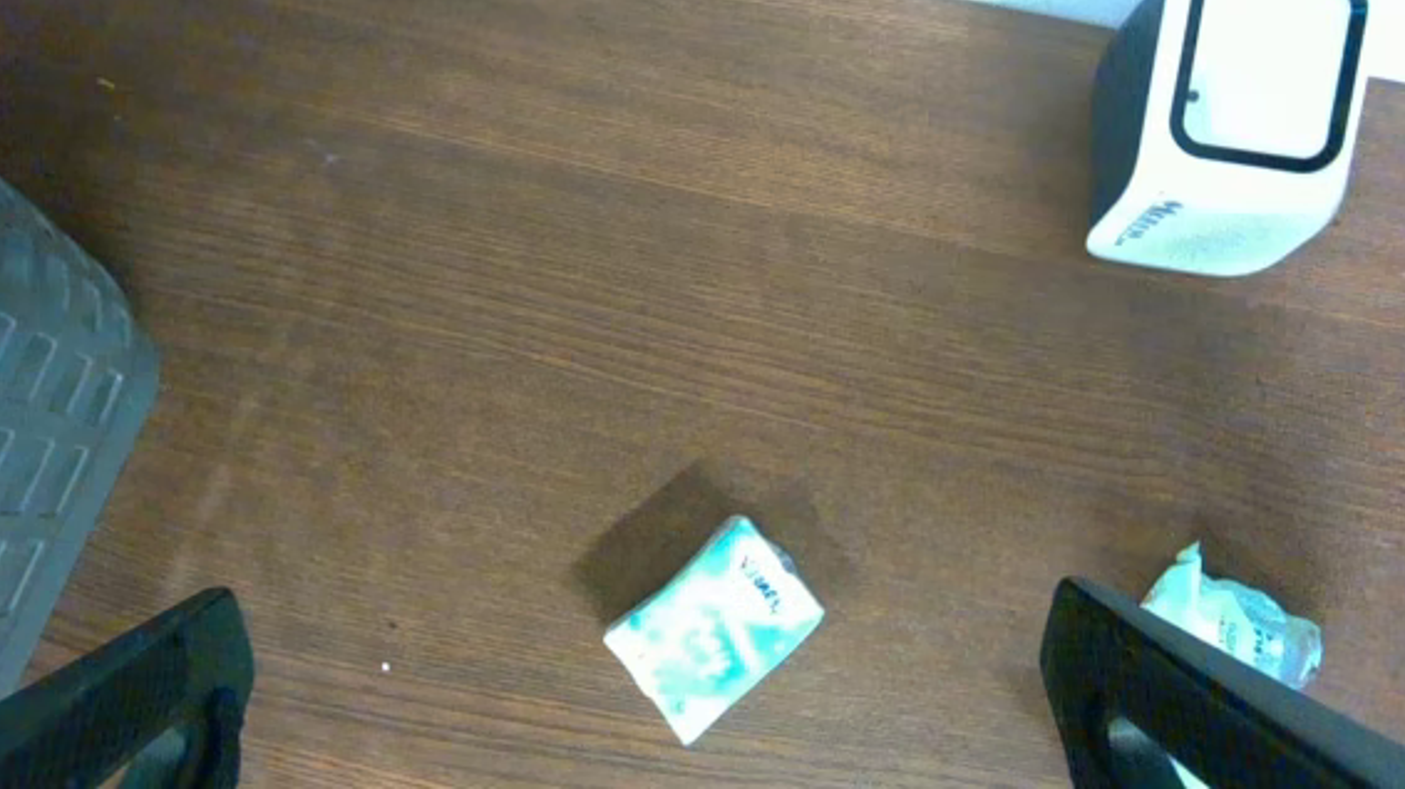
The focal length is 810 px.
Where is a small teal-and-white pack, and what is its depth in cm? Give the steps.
Position in the image: (713, 631)
Endpoints: (645, 690), (788, 560)
Size in pixels = sqrt((788 - 645)^2 + (690 - 560)^2) = 193 px
Real size: about 7.6 cm
Depth = focal length * real size / size in pixels = 810 * 7.6 / 193 = 31.9 cm
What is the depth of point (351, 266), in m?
0.39
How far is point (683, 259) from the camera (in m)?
0.40
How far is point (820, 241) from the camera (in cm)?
40.1
